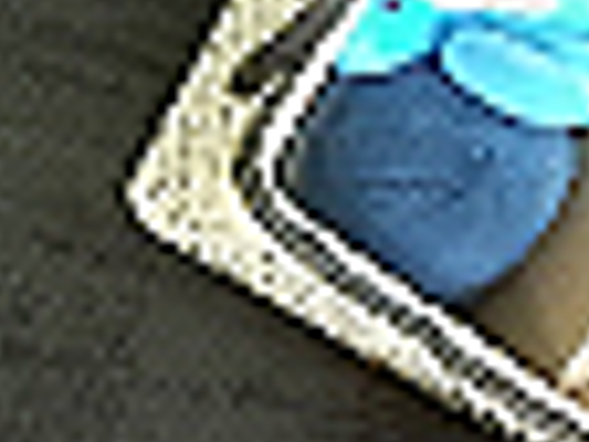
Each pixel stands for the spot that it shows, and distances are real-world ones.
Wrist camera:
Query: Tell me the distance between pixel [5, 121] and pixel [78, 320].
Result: 12.6 centimeters
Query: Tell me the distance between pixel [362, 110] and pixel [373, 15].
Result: 5.2 centimeters
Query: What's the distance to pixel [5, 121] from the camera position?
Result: 54.5 centimeters
